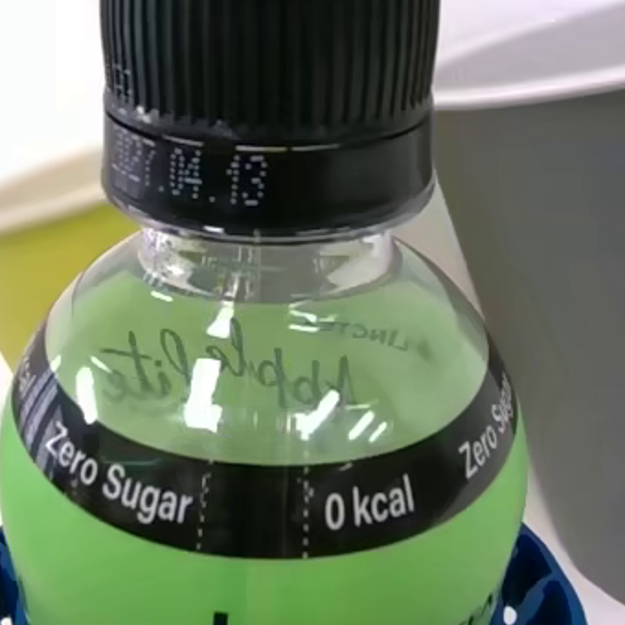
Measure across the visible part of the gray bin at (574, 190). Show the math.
Real size ≈ 25.6 cm
Opposite edges: (568, 22), (568, 552)
Apparent size = 552 - 22 = 530 px
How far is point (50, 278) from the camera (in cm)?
31.2
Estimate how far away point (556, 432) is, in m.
0.294
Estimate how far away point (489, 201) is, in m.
0.255
